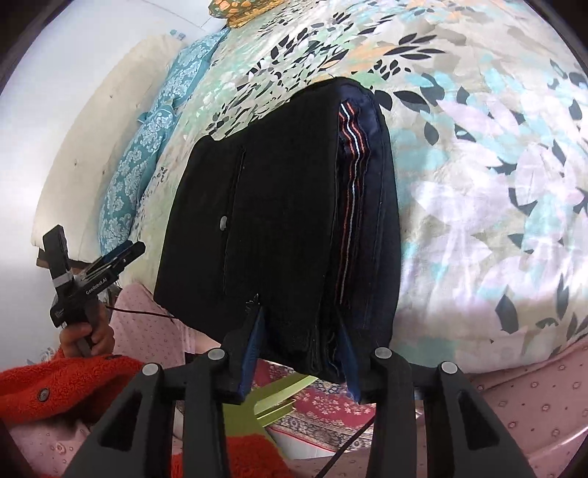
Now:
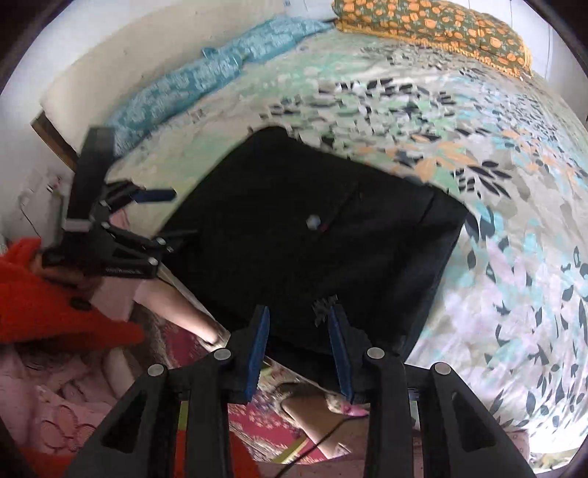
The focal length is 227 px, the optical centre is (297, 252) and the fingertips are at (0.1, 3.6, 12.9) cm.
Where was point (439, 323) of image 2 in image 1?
[422, 229]
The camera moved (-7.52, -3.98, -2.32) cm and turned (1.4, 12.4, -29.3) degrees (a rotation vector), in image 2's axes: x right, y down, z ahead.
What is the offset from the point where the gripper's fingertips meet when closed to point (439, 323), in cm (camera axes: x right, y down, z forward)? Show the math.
In image 1: (422, 229)
Lens distortion: too large to triangulate
Depth by eye: about 15.8 cm
Right of the camera: about 12.1 cm
Down from the camera: about 6.0 cm
From the fingertips = (right, down, depth) - fingertips = (12.1, 6.0, 15.8) - (0.1, 3.6, 12.9) = (12.0, 2.4, 2.9) cm
Between the fingers? no
